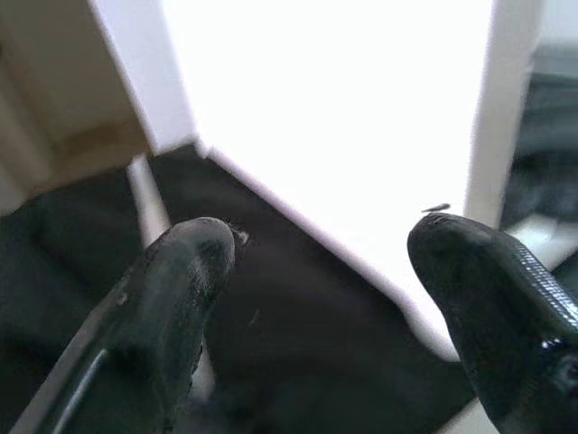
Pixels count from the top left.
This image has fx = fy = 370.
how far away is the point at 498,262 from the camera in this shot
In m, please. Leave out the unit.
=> 0.069
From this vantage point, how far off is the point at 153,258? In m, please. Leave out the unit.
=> 0.072
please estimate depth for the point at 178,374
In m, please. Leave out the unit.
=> 0.067
